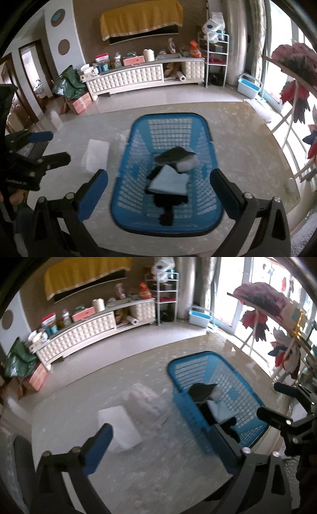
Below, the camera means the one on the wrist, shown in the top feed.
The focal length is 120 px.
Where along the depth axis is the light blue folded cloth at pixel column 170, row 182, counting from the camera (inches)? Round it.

About 9 in.

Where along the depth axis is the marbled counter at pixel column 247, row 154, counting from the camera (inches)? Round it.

About 13 in.

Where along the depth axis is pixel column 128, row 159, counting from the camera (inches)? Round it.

About 10 in.

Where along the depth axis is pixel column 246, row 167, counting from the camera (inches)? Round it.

About 12 in.

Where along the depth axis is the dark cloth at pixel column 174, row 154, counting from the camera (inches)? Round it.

About 13 in.

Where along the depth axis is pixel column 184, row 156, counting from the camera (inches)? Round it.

About 12 in.

